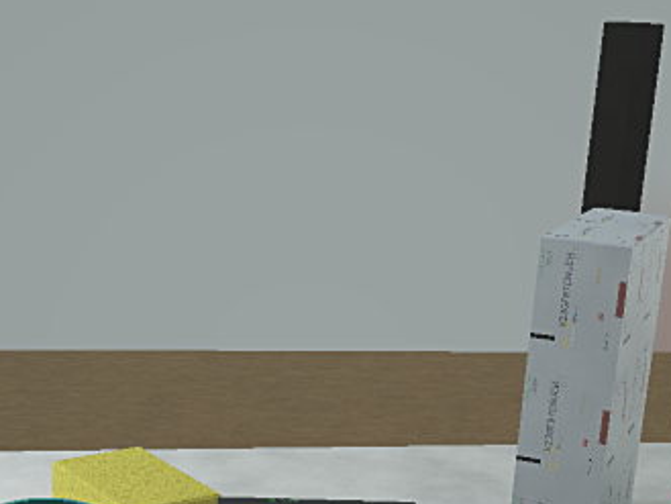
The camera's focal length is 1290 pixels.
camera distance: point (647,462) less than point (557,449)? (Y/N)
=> N
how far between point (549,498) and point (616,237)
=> about 16.8 centimeters
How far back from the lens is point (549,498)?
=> about 80.5 centimeters
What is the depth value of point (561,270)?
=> about 78.3 centimeters
